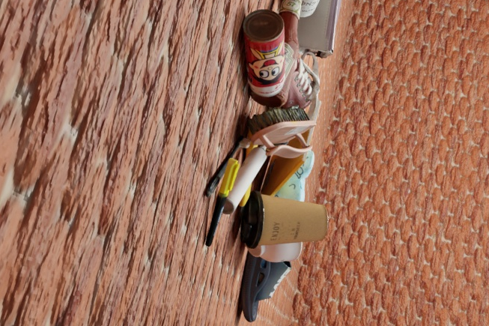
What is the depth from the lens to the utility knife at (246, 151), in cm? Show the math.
Opposite edges: (250, 118), (242, 206)
Real size parallel to the image plane ≈ 13.8 cm
Size in pixels = √((250 - 242)² + (206 - 118)²) = 88 px
Focal length ≈ 690 px
Distance = focal length · real size / size in pixels = 690 · 13.8 / 88 = 108.2 cm
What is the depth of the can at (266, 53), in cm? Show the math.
Opposite edges: (261, 9), (269, 97)
Real size parallel to the image plane ≈ 11.9 cm
Size in pixels = √((269 - 261)² + (97 - 9)²) = 88 px
Distance = focal length · real size / size in pixels = 690 · 11.9 / 88 = 93.3 cm
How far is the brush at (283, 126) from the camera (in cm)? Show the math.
Opposite edges: (248, 125), (315, 125)
Real size parallel to the image plane ≈ 9.9 cm
Size in pixels = 315 - 248 = 67 px
Distance = focal length · real size / size in pixels = 690 · 9.9 / 67 = 102.0 cm
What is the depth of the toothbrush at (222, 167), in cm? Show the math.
Opposite edges: (245, 136), (205, 195)
Real size parallel to the image plane ≈ 9.4 cm
Size in pixels = √((245 - 205)² + (195 - 136)²) = 71 px
Distance = focal length · real size / size in pixels = 690 · 9.4 / 71 = 91.4 cm
